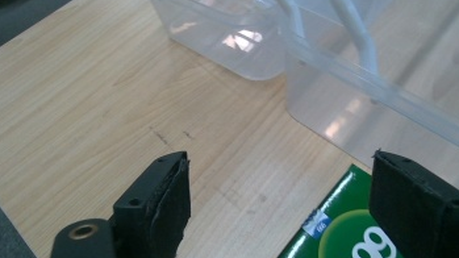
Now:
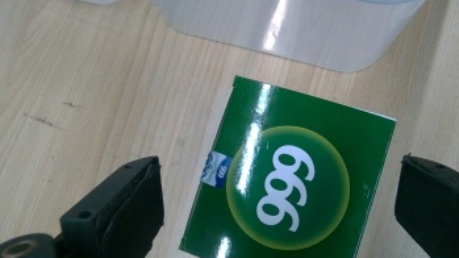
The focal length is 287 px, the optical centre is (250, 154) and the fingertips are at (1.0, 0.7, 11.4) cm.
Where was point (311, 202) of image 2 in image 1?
out of view
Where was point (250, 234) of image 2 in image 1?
out of view
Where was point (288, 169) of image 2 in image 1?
[375, 245]
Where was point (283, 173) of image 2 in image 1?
[370, 248]
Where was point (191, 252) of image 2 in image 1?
out of view
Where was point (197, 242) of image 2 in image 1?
out of view
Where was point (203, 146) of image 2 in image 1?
[280, 208]
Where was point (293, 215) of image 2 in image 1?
out of view
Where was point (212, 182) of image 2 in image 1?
[310, 232]
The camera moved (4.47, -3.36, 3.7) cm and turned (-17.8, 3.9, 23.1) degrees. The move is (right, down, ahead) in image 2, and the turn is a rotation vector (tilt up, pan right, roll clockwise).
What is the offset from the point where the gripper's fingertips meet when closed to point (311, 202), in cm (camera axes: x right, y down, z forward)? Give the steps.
Same point in image 1: out of view, so can't triangulate
Depth ≈ 12.3 cm
Right of the camera = (x − centre x) × depth ÷ focal length = (311 − 250) × 12.3 ÷ 287 = 2.6 cm
Down from the camera = (y − centre y) × depth ÷ focal length = (202 − 154) × 12.3 ÷ 287 = 2.1 cm
Offset = (right, down, depth) − fingertips = (2.6, 2.1, 12.3) − (1.0, 0.7, 11.4) = (1.6, 1.4, 0.9) cm
Between the fingers? maybe
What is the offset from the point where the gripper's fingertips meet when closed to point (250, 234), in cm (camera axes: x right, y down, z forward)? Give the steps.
Same point in image 1: out of view, so can't triangulate
Depth ≈ 12.5 cm
Right of the camera = (x − centre x) × depth ÷ focal length = (250 − 250) × 12.5 ÷ 287 = 0.0 cm
Down from the camera = (y − centre y) × depth ÷ focal length = (234 − 154) × 12.5 ÷ 287 = 3.5 cm
Offset = (right, down, depth) − fingertips = (0.0, 3.5, 12.5) − (1.0, 0.7, 11.4) = (-1.0, 2.8, 1.1) cm
Between the fingers? no
